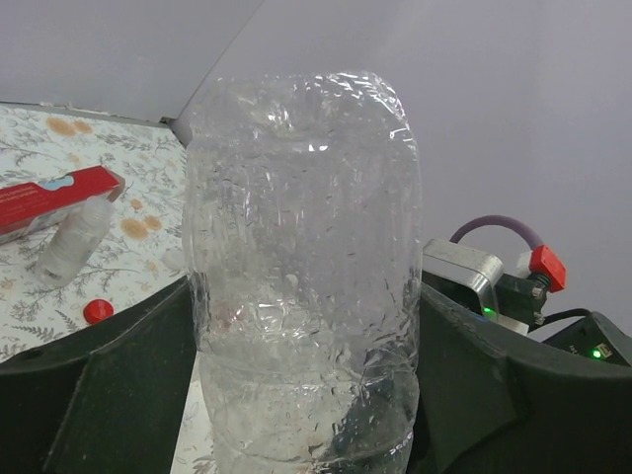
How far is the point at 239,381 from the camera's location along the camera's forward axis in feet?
0.40

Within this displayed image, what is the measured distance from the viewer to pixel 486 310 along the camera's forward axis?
0.18m

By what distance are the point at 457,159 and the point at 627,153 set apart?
0.22 meters

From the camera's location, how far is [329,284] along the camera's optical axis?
12.0 centimetres

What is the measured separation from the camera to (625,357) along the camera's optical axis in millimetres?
195

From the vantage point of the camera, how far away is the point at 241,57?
0.78 meters

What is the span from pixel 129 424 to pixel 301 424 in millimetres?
54

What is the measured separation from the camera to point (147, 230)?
0.58 metres

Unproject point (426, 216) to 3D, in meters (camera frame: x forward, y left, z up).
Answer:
(0.677, -0.206, 0.042)

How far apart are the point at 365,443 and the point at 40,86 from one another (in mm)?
696

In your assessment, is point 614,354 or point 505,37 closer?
point 614,354

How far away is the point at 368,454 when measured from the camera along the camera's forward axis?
5.13 inches

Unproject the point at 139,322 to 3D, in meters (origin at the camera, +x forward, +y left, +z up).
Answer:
(0.098, 0.043, -0.021)

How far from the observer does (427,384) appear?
0.12 m

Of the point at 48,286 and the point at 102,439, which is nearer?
the point at 102,439

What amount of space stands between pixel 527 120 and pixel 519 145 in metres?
0.04

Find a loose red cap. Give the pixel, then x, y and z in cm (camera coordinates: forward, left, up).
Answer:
(97, 311), at (42.5, 23.3, -7.8)

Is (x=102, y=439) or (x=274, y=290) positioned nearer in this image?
(x=102, y=439)
